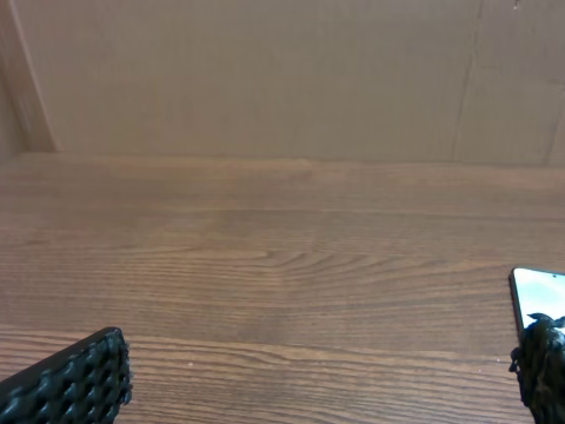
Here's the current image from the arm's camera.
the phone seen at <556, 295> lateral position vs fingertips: Right by 21.7 cm.
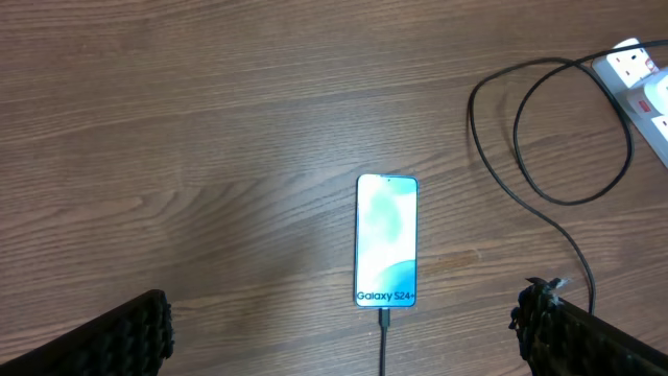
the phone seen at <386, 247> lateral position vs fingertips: Right by 6.3 cm.
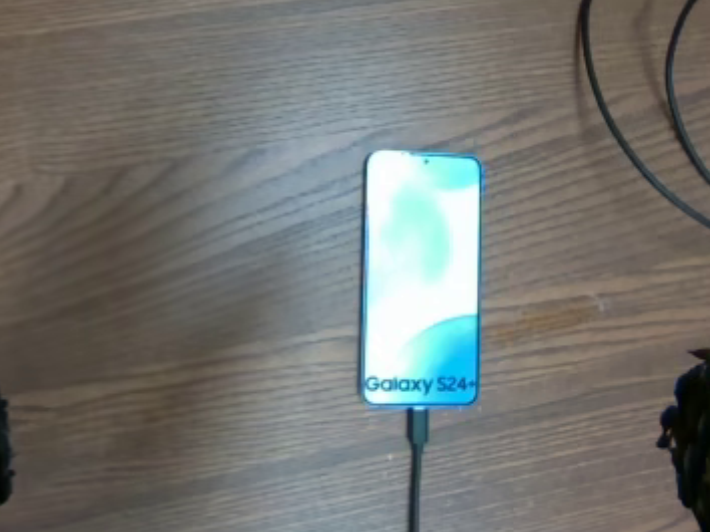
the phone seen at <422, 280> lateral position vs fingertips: Right by 6.3 cm.
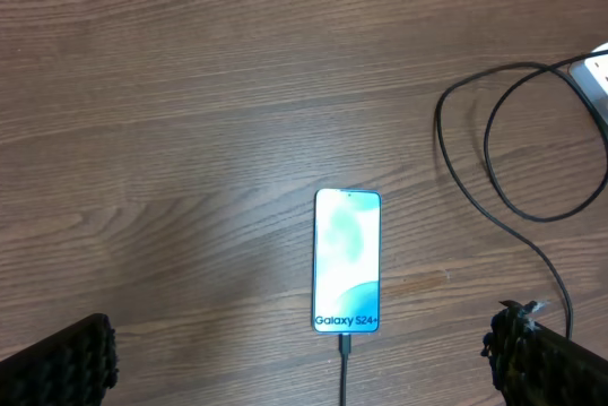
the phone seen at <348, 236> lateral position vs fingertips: Right by 6.3 cm.
